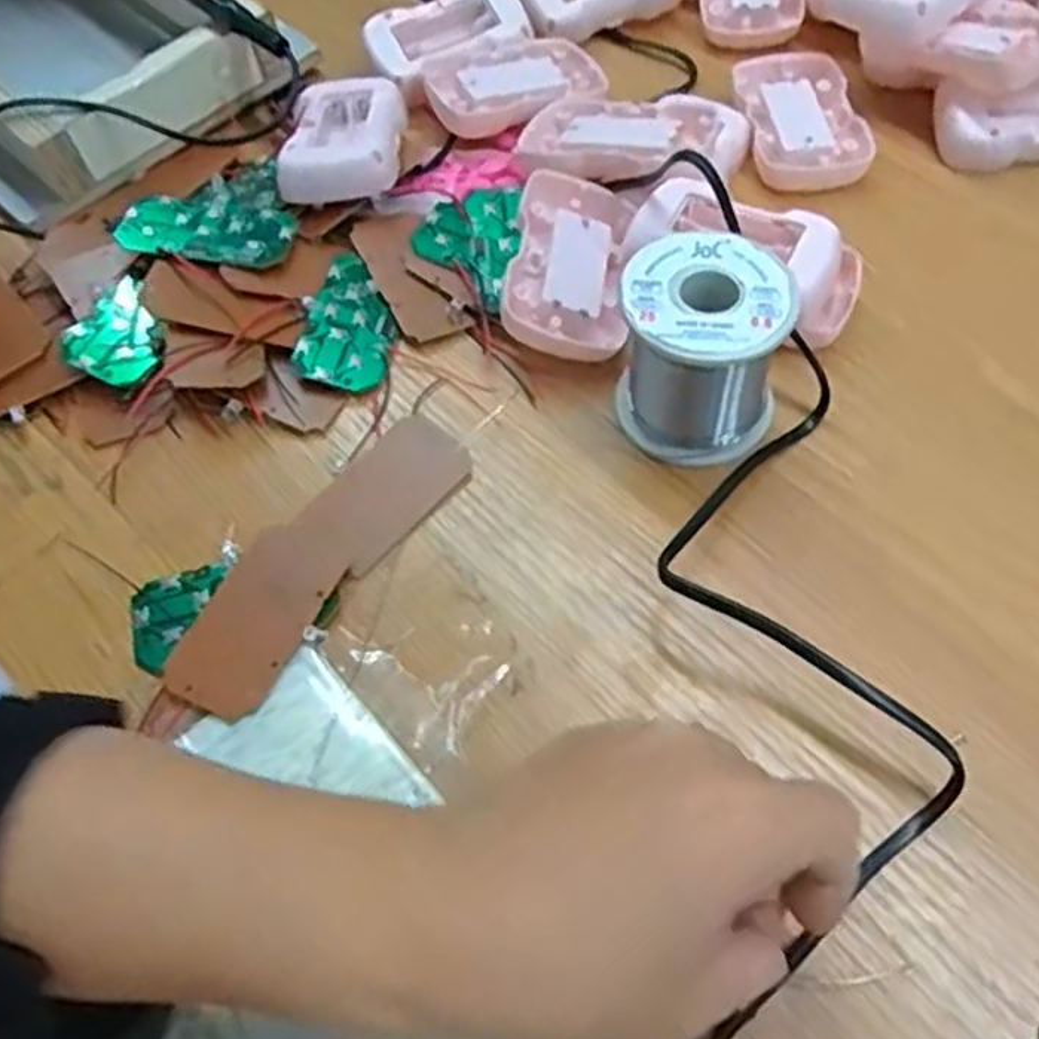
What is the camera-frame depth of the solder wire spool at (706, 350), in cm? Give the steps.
Edge pixels: (706, 231), (706, 466)
Actual span parallel to the image plane ≈ 8.9 cm
Span in the image = 466 - 231 = 235 px
Focal length ≈ 950 px
Depth = focal length · actual span / span in the image = 950 · 8.9 / 235 = 36.0 cm
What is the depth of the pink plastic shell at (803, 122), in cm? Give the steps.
Edge pixels: (783, 52), (826, 191)
Actual span parallel to the image plane ≈ 7.2 cm
Span in the image = √((826 - 783)² + (191 - 52)²) = 145 px
Depth = focal length · actual span / span in the image = 950 · 7.2 / 145 = 47.2 cm
